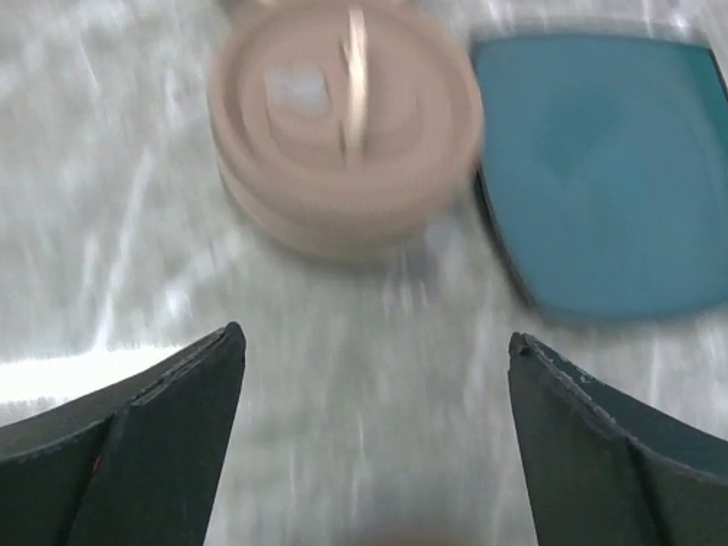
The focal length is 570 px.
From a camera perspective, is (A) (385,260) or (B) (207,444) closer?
(B) (207,444)

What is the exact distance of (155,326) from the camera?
264mm

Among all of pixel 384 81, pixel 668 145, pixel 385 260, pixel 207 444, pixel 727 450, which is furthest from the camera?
pixel 668 145

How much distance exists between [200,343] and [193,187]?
0.557 ft

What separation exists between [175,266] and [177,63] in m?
0.110

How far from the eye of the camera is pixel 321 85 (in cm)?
23.6

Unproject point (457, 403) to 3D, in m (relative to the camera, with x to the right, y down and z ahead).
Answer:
(0.047, 0.065, 0.282)

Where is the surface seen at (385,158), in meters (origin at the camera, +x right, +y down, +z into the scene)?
(0.009, -0.048, 0.240)

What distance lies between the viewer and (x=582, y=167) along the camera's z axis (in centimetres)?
31.8

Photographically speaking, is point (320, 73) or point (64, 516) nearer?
point (64, 516)

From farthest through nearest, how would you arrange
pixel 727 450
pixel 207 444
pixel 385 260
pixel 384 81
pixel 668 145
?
1. pixel 668 145
2. pixel 385 260
3. pixel 384 81
4. pixel 207 444
5. pixel 727 450

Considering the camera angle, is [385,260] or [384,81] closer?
[384,81]

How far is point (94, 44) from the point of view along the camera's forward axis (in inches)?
11.64

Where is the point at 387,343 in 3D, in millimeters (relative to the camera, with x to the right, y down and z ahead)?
(12, 35, 283)

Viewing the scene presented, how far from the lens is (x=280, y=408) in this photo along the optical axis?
0.868 ft

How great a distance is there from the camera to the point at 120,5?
1.000 ft

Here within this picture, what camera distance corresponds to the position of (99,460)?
0.082m

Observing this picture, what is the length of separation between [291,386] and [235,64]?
5.58 inches

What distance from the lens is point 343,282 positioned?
0.287 m

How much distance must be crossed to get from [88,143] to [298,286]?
0.400 feet

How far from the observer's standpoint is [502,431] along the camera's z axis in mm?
282

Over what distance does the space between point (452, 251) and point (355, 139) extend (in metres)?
0.099

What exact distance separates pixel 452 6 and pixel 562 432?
12.50 inches
